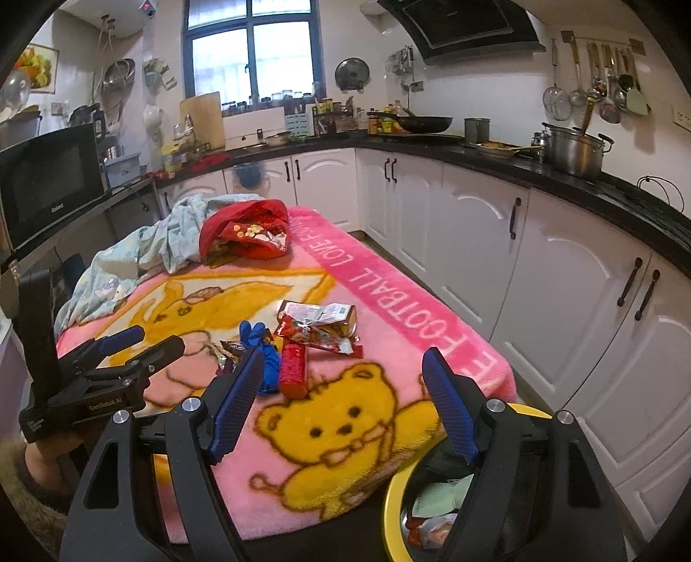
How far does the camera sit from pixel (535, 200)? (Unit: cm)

Depth: 55.2 centimeters.

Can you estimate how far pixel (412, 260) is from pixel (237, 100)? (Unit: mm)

Looks like 1818 millimeters.

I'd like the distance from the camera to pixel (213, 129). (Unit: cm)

Around 157.2 centimeters.

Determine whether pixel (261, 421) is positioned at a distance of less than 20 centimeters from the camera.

no

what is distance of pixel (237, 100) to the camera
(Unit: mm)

It's about 1621 millimeters away.

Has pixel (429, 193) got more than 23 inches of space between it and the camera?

yes

